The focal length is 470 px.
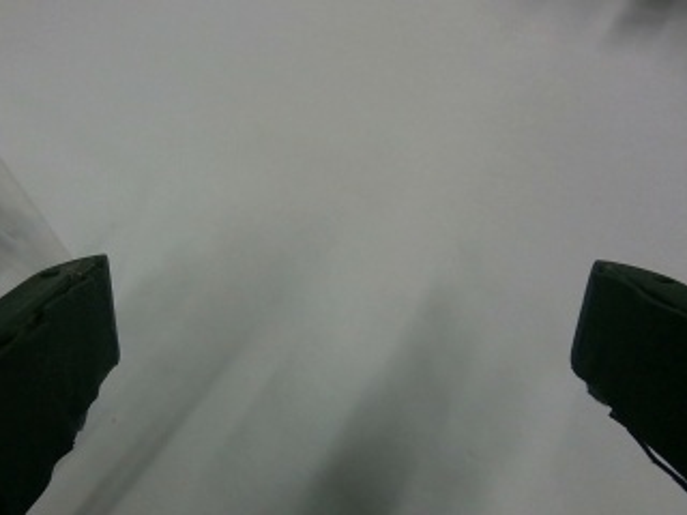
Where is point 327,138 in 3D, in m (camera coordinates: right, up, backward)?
(-0.007, 0.050, -0.196)

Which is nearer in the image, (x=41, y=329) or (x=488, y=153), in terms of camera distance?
(x=41, y=329)

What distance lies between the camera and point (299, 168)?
0.609ft

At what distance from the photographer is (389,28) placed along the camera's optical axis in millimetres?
237

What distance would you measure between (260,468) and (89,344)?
0.244 ft

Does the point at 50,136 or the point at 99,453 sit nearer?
the point at 99,453

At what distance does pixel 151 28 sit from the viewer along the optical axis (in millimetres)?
214

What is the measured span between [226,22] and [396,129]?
0.102m

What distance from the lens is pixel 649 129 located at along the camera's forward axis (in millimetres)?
227

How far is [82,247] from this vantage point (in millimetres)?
155

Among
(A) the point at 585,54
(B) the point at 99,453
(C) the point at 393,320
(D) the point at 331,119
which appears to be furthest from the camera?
(A) the point at 585,54

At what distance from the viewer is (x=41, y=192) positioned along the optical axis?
163 mm

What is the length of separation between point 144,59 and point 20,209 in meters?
0.090

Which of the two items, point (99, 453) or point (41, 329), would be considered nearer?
point (41, 329)

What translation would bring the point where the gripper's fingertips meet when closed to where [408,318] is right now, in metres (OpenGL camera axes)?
(0.023, -0.013, -0.048)

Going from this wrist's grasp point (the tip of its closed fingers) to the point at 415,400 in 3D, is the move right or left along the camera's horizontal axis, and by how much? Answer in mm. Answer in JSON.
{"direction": "right", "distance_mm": 23}

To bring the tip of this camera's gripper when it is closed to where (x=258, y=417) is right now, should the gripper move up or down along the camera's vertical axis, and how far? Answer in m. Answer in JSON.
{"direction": "down", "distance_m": 0.040}

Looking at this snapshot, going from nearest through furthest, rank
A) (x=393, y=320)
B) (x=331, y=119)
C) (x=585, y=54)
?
1. (x=393, y=320)
2. (x=331, y=119)
3. (x=585, y=54)

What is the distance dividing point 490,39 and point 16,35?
229 mm

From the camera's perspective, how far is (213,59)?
0.688ft

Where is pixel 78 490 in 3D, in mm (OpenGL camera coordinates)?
(-73, -64, -121)

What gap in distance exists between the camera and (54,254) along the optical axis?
5.99 inches

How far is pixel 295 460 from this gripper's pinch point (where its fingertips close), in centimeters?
5.7

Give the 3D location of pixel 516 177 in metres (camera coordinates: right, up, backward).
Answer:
(0.071, 0.033, -0.200)

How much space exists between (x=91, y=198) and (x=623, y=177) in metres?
0.218

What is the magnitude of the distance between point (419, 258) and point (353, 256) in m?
0.025

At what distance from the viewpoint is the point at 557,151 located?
211 mm
